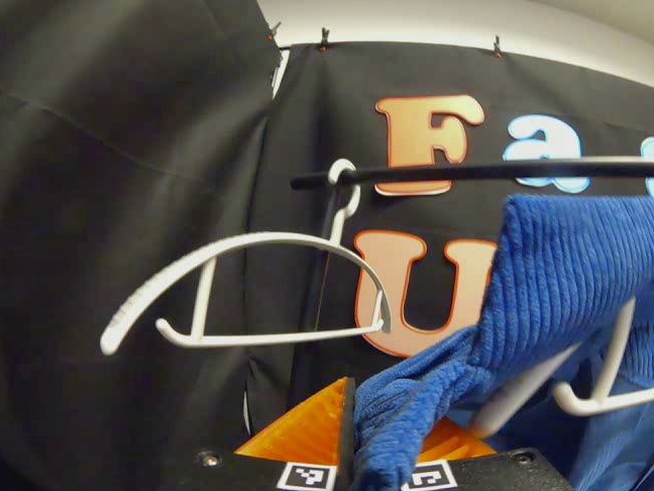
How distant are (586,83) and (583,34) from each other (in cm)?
113.7

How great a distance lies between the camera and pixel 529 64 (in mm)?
670

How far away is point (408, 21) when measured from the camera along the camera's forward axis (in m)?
1.257

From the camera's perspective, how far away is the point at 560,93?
0.626 m

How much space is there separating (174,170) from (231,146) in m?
0.209

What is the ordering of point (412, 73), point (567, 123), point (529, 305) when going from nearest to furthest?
point (529, 305), point (567, 123), point (412, 73)

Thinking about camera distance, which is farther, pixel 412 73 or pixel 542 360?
pixel 412 73

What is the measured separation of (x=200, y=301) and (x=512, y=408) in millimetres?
167

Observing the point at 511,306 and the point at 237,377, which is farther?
the point at 237,377

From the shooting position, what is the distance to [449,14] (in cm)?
119.9

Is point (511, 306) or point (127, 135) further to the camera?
point (127, 135)

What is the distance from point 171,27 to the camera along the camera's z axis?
41.1cm

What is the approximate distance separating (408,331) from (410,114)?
589 mm

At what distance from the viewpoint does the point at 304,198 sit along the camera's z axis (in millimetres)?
775

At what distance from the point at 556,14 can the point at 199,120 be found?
2.096 metres

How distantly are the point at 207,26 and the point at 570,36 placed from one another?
1831mm

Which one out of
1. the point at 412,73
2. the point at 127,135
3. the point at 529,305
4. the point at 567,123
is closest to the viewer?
the point at 529,305

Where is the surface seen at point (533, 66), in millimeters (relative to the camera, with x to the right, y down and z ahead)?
(594, -598, 665)

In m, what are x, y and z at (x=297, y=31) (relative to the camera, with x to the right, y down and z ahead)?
(-0.140, -0.876, 0.937)

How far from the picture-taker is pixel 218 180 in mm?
673

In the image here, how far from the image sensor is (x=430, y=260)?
65.1 centimetres

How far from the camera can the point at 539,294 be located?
0.087 m

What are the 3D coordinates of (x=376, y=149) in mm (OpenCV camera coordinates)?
(117, -262, 735)
